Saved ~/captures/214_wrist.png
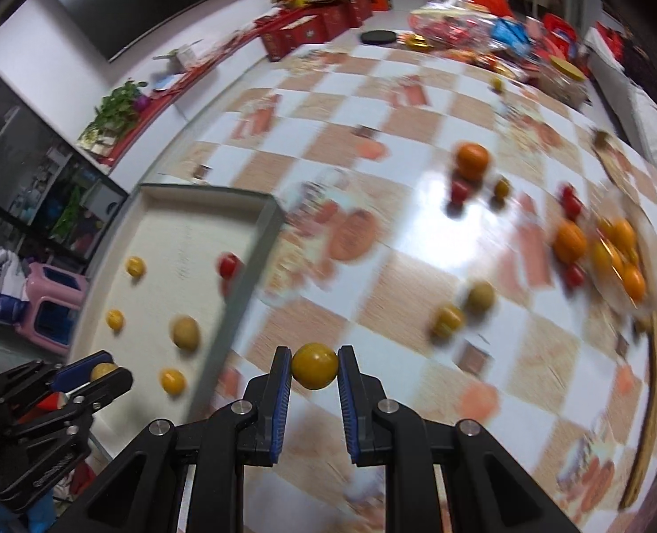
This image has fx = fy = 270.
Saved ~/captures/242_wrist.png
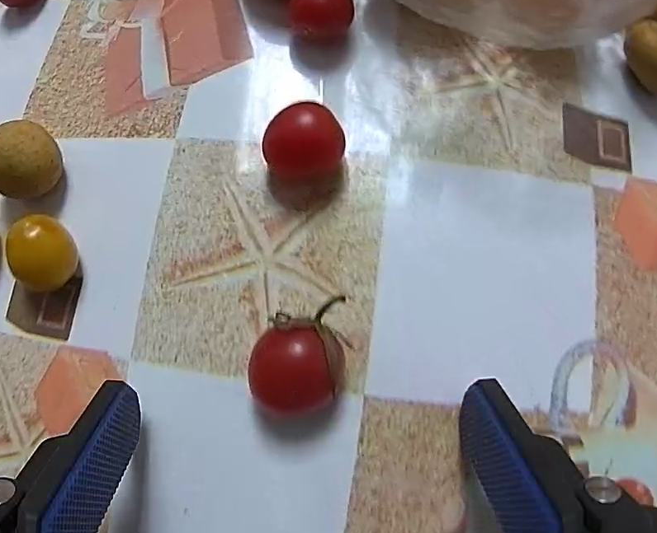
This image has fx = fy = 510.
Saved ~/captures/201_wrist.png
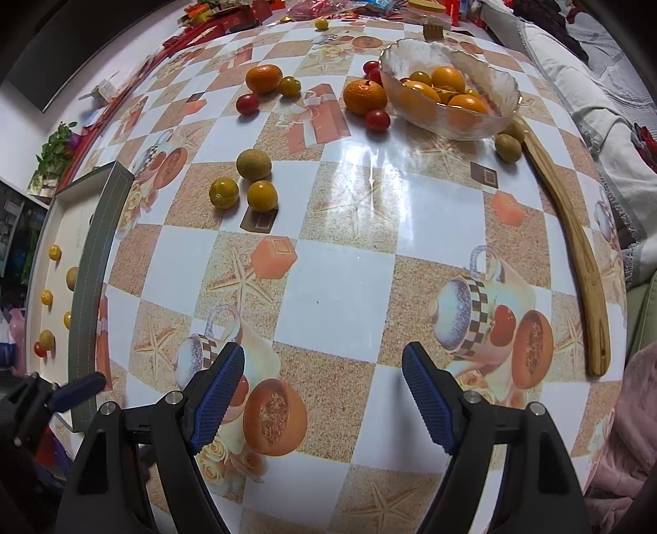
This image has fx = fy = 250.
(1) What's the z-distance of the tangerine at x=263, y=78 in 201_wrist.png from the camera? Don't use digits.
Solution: One hundred ninety millimetres
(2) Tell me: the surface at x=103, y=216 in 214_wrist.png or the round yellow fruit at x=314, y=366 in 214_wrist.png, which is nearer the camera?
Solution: The round yellow fruit at x=314, y=366 in 214_wrist.png
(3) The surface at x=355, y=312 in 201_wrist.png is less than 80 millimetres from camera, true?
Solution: No
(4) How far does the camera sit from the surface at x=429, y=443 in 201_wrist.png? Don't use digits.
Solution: One hundred twenty millimetres
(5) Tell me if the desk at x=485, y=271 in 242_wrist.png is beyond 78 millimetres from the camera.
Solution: Yes
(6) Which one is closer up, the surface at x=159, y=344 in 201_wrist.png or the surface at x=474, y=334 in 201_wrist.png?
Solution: The surface at x=474, y=334 in 201_wrist.png
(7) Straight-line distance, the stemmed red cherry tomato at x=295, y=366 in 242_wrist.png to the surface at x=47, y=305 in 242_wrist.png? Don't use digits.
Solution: Eighty millimetres
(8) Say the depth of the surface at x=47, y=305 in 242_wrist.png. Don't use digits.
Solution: One hundred thirty-four millimetres
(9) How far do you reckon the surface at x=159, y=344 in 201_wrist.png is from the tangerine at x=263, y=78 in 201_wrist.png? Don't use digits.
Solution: Two hundred sixty-four millimetres
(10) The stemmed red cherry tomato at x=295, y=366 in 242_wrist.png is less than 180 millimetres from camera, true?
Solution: Yes
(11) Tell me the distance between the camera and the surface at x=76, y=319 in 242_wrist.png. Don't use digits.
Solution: One hundred thirty-three millimetres
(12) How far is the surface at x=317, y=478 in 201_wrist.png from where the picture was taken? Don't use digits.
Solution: One hundred twenty-four millimetres
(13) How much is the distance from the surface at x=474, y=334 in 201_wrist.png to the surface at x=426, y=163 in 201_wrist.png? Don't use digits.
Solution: One hundred twenty-seven millimetres
